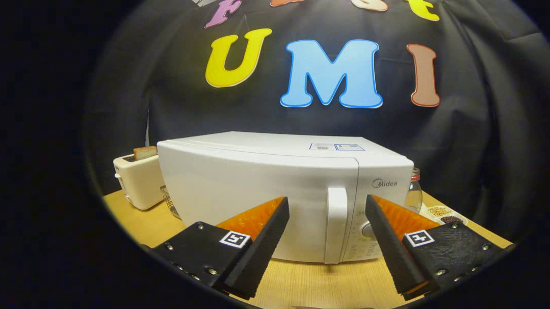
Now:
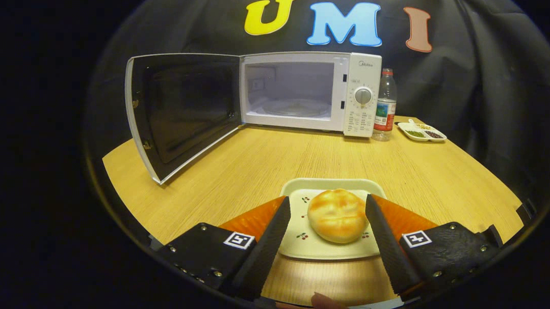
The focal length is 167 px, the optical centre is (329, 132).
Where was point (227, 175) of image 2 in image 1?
out of view
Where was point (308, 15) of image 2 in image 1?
[284, 59]
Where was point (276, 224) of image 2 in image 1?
on the gripper
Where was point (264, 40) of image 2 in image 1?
[228, 95]
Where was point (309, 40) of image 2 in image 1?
[284, 101]
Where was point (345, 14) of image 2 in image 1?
[332, 58]
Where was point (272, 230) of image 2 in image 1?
on the gripper
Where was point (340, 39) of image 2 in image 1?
[325, 99]
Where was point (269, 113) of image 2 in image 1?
hidden
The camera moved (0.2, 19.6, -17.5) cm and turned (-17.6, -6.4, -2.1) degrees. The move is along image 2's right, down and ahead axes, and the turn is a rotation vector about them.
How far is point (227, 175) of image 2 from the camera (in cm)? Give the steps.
Match in image 1: out of view, so can't triangulate
Depth ≈ 25.7 cm
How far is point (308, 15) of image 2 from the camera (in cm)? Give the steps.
Match in image 1: (284, 59)
Lens distortion: too large to triangulate
Depth ≈ 61.6 cm
